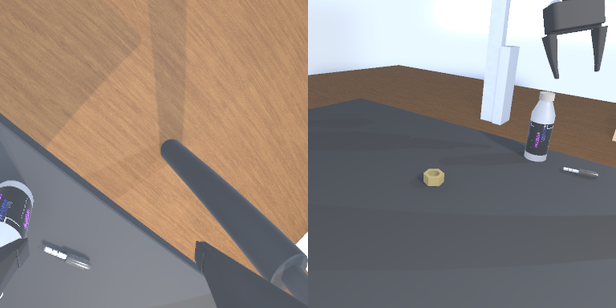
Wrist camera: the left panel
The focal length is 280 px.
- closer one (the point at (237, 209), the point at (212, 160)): point at (237, 209)
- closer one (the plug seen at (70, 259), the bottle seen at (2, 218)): bottle
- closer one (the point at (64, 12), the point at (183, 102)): point at (64, 12)
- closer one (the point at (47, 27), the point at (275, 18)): point at (47, 27)
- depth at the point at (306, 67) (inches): 45
